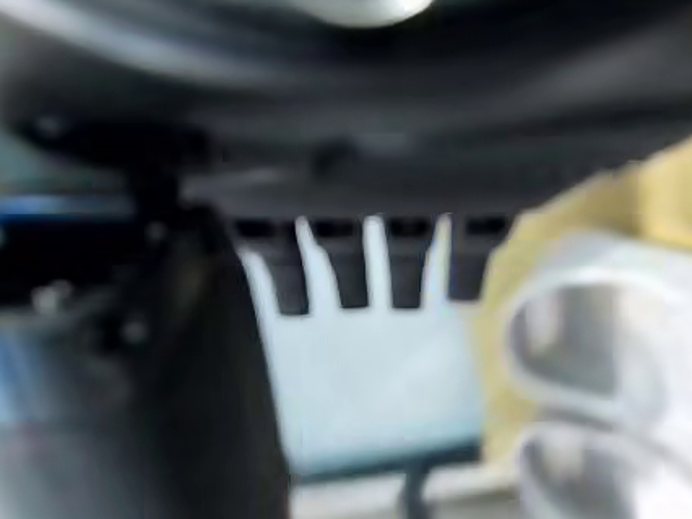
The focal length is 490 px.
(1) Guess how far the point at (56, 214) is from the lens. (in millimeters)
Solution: I'd estimate 65 mm.
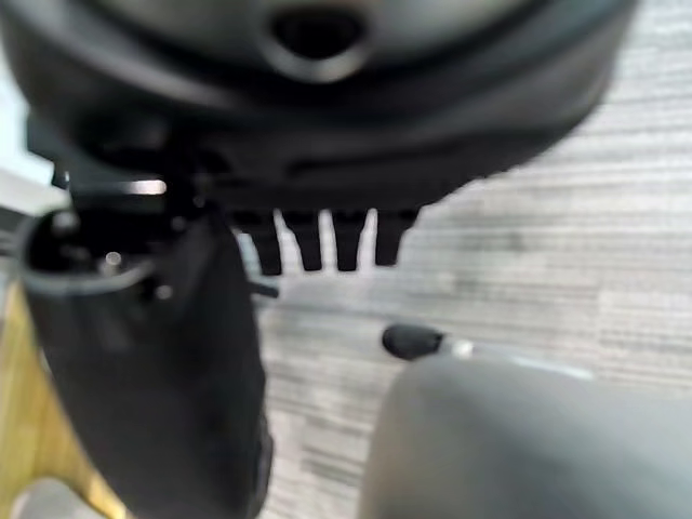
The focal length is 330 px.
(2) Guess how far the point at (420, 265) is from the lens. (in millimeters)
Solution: I'd estimate 602 mm.
